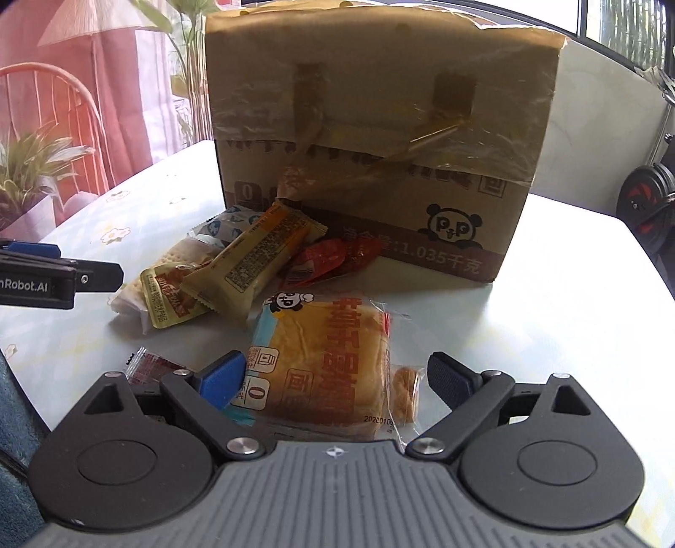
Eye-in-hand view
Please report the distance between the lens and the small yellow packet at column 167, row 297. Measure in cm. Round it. Approximately 22cm.
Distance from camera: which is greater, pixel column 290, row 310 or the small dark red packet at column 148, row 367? The small dark red packet at column 148, row 367.
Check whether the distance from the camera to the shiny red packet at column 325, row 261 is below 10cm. No.
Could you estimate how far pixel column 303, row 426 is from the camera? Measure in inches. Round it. Approximately 4in.
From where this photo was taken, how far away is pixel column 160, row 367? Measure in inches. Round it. Approximately 8in.
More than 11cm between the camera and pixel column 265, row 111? Yes.
